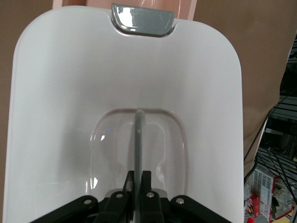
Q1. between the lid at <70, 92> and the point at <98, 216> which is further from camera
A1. the lid at <70, 92>

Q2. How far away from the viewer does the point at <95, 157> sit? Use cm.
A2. about 18 centimetres

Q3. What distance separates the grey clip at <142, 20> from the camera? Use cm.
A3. about 17 centimetres

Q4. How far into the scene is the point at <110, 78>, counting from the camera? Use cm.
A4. about 18 centimetres

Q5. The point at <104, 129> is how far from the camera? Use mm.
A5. about 185 millimetres

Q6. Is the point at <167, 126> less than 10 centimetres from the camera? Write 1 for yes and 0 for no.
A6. 0

